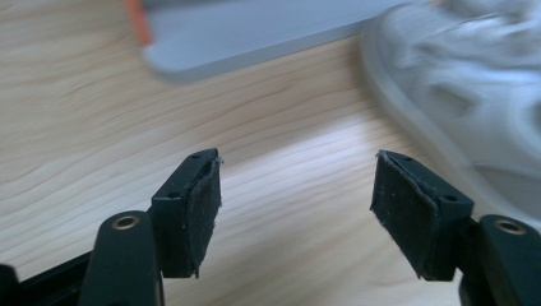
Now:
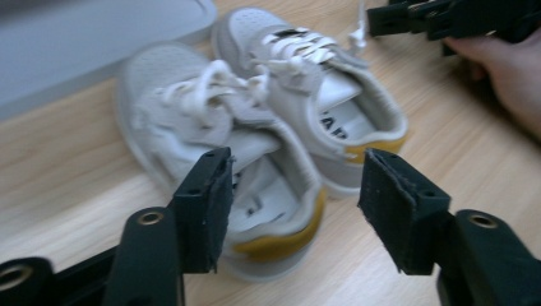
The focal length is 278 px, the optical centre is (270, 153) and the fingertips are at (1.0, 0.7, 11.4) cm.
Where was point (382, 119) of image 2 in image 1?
out of view
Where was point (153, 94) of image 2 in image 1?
[437, 33]
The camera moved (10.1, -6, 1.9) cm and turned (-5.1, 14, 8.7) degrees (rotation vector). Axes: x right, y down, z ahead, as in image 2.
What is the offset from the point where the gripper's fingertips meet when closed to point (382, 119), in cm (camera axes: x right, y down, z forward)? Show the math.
Match in image 1: out of view, so can't triangulate
Depth: about 17.9 cm
Right of the camera = (x - centre x) * depth / focal length = (382 - 270) * 17.9 / 278 = 7.2 cm
Down from the camera = (y - centre y) * depth / focal length = (119 - 153) * 17.9 / 278 = -2.2 cm
Offset = (right, down, depth) - fingertips = (7.2, -2.2, 17.9) - (1.0, 0.7, 11.4) = (6.2, -2.9, 6.5) cm
If I closed now, would that point be between the fingertips? no
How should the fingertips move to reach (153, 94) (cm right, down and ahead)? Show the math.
Match in image 1: (437, 33)
Lens distortion: small
With the camera's turn undone = (437, 33) rotated by (5.1, -14, -8.7) degrees = (340, -2)
Disparity in x = 340 - 153 = 187 px
Pixels from centre = 340 - 270 = 70 px
Depth = (focal length * move right - pixels from centre * move ahead) / disparity = (278 * 10.1 - 70 * 1.9) / 187 = (2807.8 - 133) / 187 = 2674.8 / 187 = 14.3 cm
Right of the camera = (x - centre x) * depth / focal length = (153 - 270) * 14.3 / 278 = -6.0 cm
Down from the camera = (y - centre y) * depth / focal length = (94 - 153) * 14.3 / 278 = -3.0 cm
Offset = (right, down, depth) - fingertips = (-6.0, -3.0, 14.3) - (1.0, 0.7, 11.4) = (-7.0, -3.7, 2.9) cm
If I closed now, would that point be between the fingertips? no
